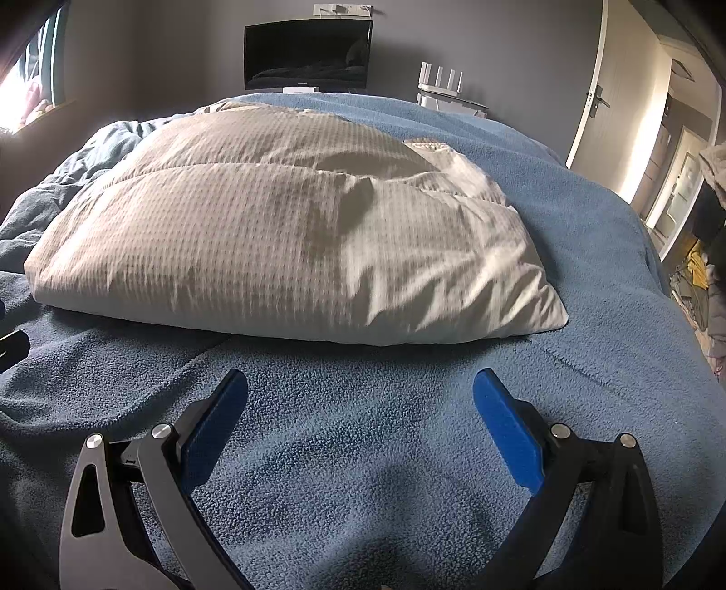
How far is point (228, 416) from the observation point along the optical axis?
8.7cm

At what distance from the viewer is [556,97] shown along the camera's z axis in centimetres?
106.9

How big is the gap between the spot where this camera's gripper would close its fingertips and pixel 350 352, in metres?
0.038

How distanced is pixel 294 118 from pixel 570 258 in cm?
33.5

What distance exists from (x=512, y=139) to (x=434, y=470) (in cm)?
71.3

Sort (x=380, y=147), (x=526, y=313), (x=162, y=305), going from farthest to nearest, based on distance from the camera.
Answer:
1. (x=380, y=147)
2. (x=526, y=313)
3. (x=162, y=305)

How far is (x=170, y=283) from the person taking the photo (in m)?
0.135

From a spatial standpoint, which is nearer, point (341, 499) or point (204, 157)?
point (341, 499)

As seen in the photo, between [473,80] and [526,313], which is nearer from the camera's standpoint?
[526,313]

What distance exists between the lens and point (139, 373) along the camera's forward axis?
0.136 m

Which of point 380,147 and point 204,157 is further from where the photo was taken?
point 380,147

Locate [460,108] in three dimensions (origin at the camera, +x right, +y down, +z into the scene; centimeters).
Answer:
(53.2, -102.7, 122.1)

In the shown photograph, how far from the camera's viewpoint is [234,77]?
1264 millimetres

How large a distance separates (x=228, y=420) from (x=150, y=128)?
0.845 m

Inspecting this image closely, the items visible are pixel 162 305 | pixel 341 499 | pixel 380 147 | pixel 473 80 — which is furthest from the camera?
pixel 473 80

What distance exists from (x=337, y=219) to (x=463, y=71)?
1.757m

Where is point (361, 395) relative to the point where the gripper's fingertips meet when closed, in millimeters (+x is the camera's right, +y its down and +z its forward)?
(-2, 18, 18)

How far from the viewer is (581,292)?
8.59 inches

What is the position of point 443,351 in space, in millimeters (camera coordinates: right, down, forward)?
(51, 35, 170)

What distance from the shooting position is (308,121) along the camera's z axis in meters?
0.210

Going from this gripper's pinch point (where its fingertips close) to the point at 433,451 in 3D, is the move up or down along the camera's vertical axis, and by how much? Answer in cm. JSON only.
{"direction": "down", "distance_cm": 4.2}

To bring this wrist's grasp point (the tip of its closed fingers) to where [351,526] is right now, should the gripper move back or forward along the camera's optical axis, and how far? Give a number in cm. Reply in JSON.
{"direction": "back", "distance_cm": 3.4}

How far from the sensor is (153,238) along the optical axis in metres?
0.137

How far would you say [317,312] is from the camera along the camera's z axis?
0.486ft

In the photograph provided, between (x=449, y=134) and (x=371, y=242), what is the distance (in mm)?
396

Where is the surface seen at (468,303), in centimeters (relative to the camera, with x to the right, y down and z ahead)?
(6.2, 0.4, 15.8)

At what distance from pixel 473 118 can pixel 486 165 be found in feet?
1.103
